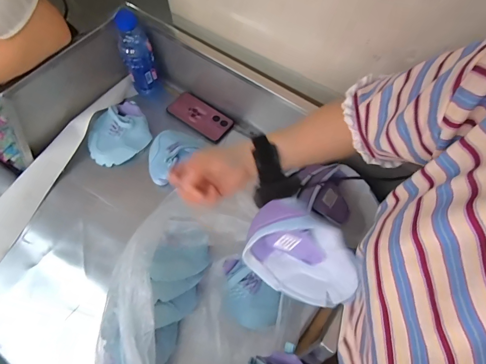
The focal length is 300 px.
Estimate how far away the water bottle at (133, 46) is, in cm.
69.7
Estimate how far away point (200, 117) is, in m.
0.737
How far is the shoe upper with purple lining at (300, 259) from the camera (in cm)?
38.3
